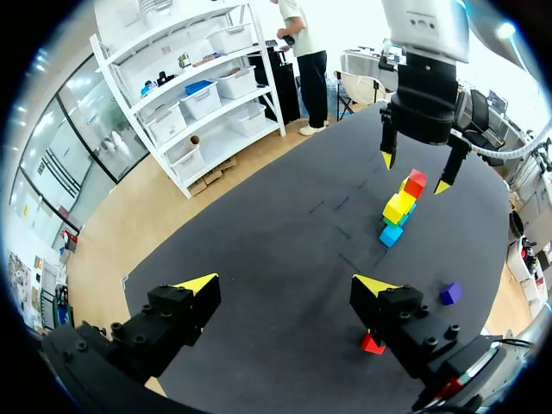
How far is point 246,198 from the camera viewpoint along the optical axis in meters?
0.410

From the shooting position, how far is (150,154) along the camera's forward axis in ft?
7.341

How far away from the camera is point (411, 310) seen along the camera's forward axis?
55 mm

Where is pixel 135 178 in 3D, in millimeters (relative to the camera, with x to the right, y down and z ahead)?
(-2138, -460, 1937)

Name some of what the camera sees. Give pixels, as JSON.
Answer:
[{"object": "loose red cube", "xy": [372, 342]}, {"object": "purple cube", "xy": [449, 293]}]

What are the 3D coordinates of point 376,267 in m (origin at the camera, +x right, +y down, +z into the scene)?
(0.161, 0.100, 0.278)

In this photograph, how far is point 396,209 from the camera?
0.237 m

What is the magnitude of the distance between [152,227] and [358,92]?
87.70 inches

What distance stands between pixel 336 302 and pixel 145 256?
5.347 feet

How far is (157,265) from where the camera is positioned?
347 millimetres

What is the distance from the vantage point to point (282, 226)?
35.6cm

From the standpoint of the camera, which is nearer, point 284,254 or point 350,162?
point 284,254

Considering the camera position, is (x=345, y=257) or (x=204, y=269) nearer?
(x=345, y=257)

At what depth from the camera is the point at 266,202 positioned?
1.299 ft

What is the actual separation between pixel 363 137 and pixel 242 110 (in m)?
1.442

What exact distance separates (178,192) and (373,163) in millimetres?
1709

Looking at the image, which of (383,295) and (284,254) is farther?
(284,254)

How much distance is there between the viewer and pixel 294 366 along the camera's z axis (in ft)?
0.686
